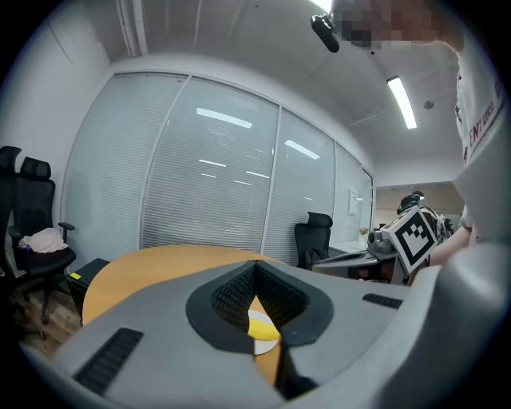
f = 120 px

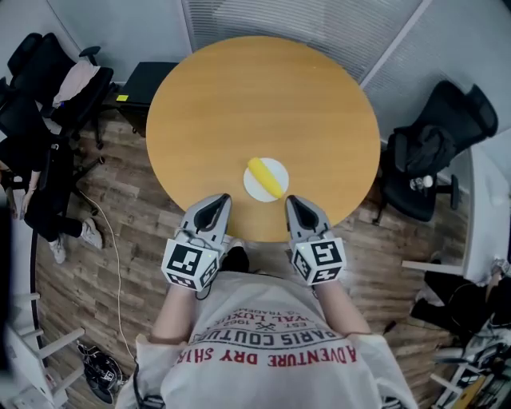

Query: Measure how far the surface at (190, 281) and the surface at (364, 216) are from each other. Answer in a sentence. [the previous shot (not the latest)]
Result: Measured point to point, the surface at (190, 281) and the surface at (364, 216) are 314cm apart.
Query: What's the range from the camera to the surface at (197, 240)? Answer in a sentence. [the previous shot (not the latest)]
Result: Seen from the camera, the surface at (197, 240) lies at a depth of 90cm.
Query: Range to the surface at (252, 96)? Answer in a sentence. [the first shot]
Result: The distance from the camera to the surface at (252, 96) comes out to 109cm.
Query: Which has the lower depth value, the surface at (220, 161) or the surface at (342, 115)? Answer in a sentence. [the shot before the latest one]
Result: Between the surface at (342, 115) and the surface at (220, 161), the nearer to the camera turns out to be the surface at (220, 161).
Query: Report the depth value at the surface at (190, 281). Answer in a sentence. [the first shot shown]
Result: The distance from the camera to the surface at (190, 281) comes out to 7cm.
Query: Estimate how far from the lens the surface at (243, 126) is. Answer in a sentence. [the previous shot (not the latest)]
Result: The surface at (243, 126) has a depth from the camera of 105cm.
